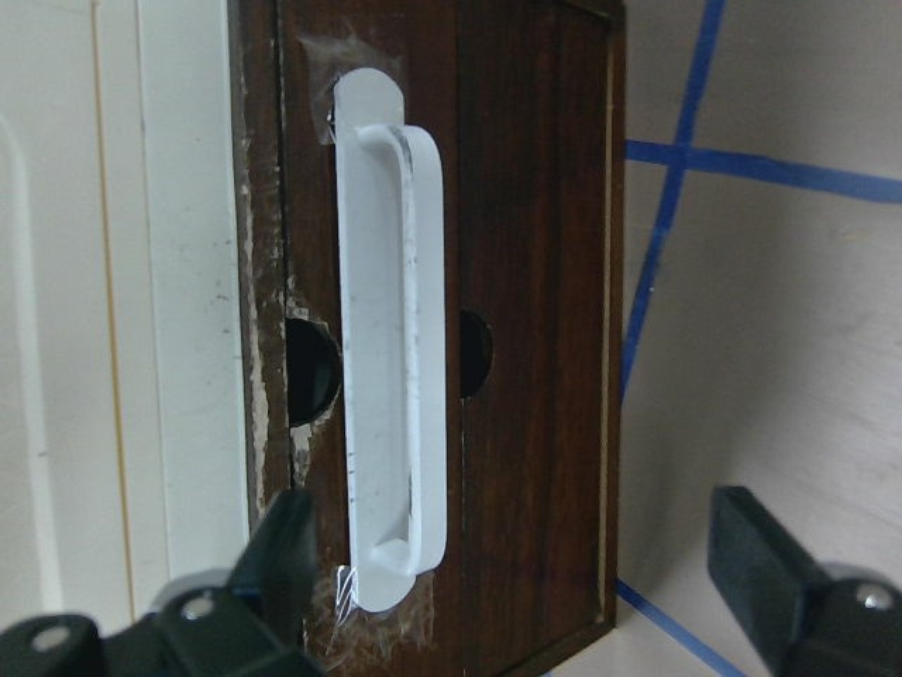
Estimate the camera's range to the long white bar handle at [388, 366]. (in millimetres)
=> 250 millimetres.
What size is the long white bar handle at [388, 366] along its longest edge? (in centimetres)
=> 20.5 centimetres.
